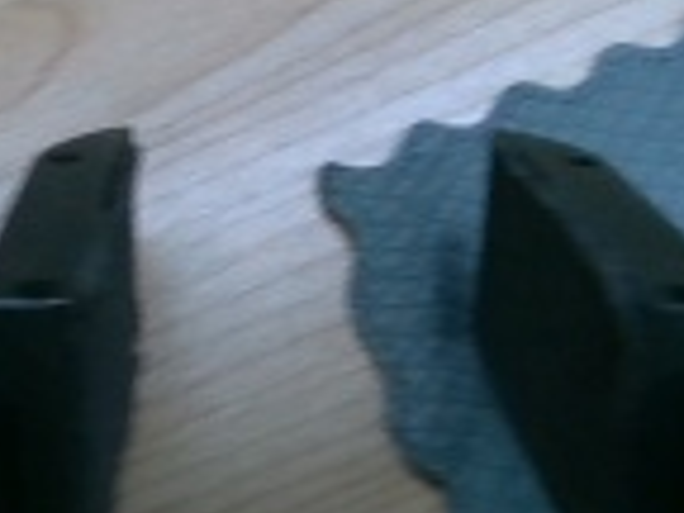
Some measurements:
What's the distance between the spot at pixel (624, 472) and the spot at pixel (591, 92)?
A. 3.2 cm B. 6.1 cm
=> B. 6.1 cm
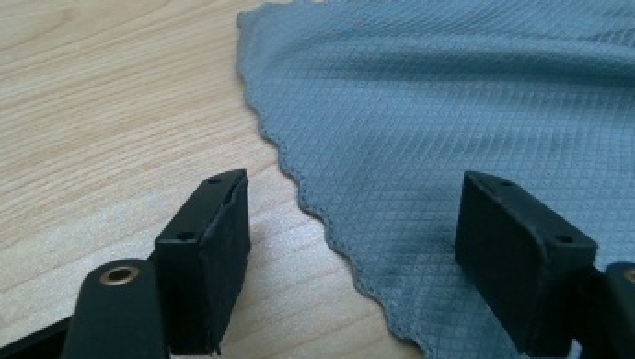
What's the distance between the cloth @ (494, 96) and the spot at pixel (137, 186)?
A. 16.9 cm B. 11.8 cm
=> B. 11.8 cm
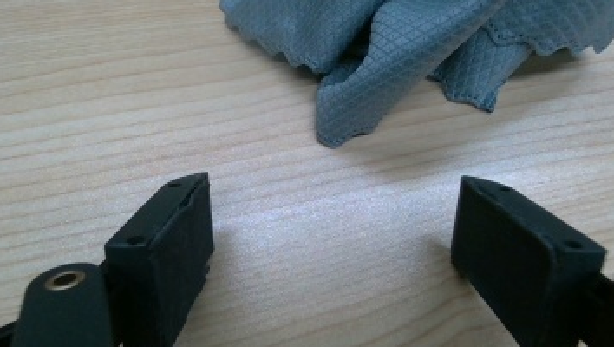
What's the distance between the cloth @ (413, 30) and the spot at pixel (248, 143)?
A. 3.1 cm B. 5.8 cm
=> B. 5.8 cm
